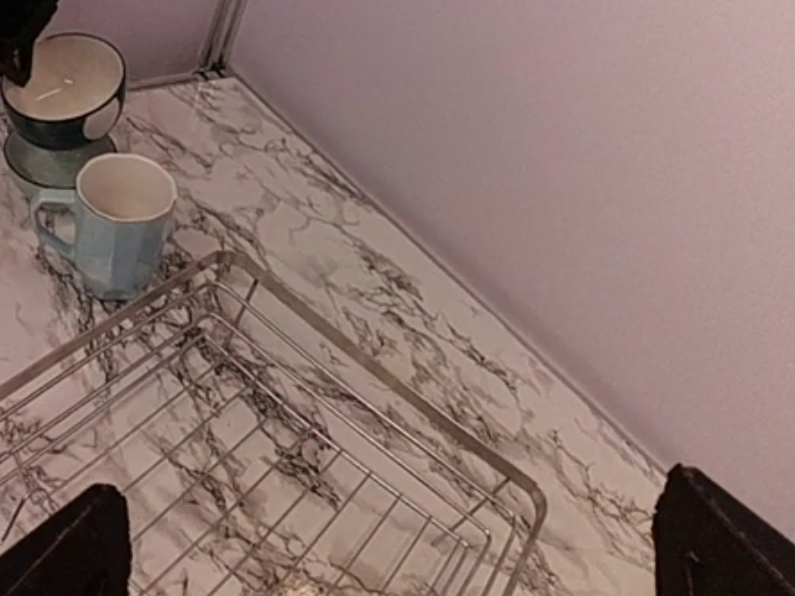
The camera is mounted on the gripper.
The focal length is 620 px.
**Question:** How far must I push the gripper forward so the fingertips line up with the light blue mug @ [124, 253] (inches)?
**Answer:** Something like 13.2 in.

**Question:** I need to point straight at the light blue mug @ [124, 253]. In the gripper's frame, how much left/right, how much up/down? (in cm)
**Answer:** Move the gripper 20.1 cm left and 14.0 cm down.

